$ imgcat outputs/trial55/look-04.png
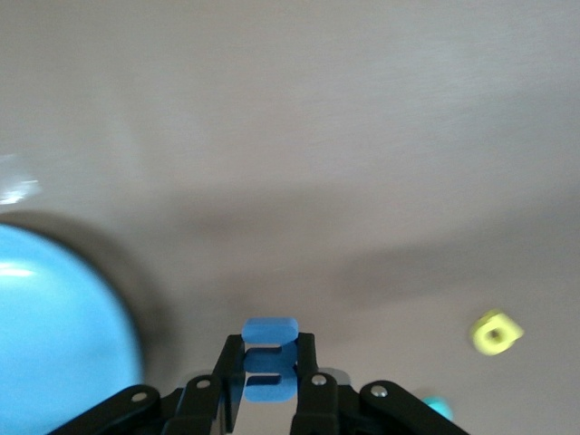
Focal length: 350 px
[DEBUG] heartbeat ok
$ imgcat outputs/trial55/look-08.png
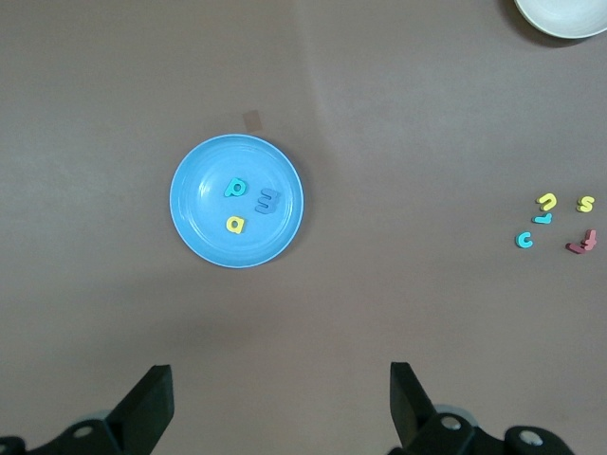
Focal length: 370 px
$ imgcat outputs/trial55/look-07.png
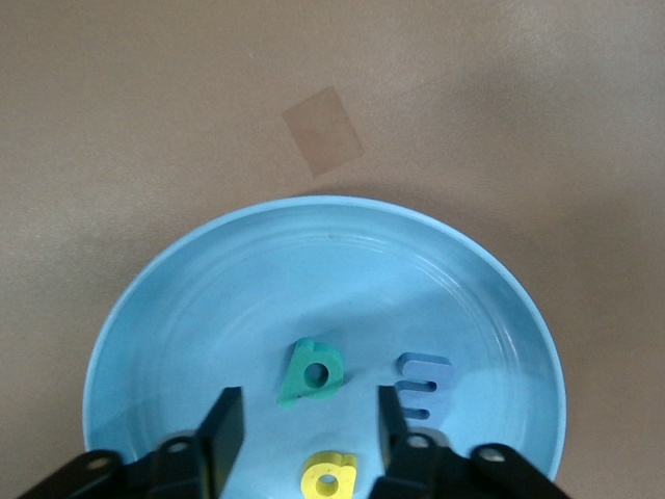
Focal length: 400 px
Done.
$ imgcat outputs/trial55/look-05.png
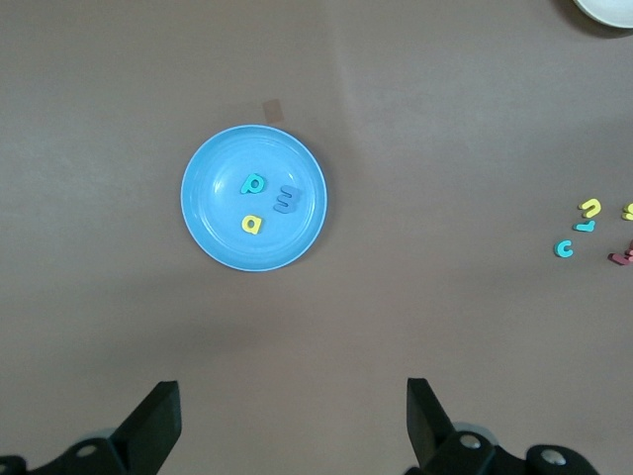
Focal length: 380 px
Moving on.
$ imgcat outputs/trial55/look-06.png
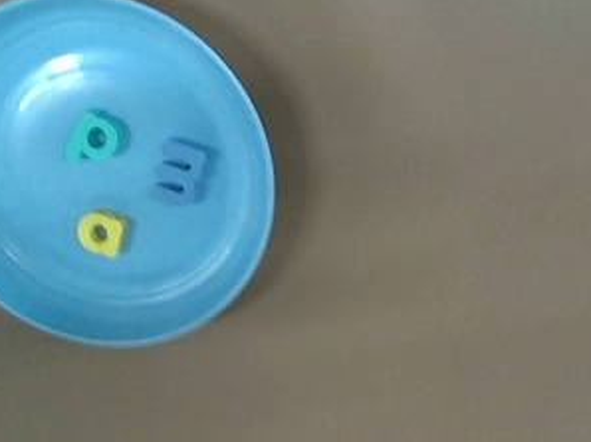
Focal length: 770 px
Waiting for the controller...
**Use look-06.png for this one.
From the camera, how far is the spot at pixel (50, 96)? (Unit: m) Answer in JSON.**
{"answer_m": 0.438}

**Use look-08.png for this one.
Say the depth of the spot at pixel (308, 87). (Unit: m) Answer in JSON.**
{"answer_m": 0.549}

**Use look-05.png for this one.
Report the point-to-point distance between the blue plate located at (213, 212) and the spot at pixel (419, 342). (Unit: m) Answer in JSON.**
{"answer_m": 0.360}

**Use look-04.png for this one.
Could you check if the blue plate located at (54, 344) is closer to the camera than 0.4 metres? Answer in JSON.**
{"answer": true}

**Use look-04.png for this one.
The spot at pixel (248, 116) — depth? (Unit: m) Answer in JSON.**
{"answer_m": 0.219}

